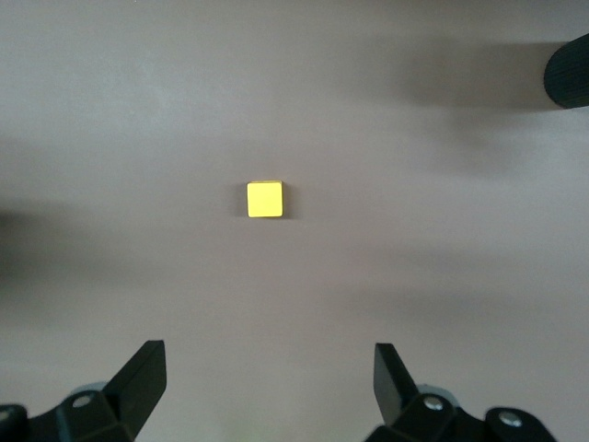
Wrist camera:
Q: how much to move the arm left or right and up or down so it lines up with the yellow block
Report lengths in meters. No need to be exact.
A: Left: 0.03 m, then up: 0.06 m
Q: How far away along the pointing direction is the yellow block from the gripper fingertips, in meters? No need to be exact.
A: Roughly 0.36 m
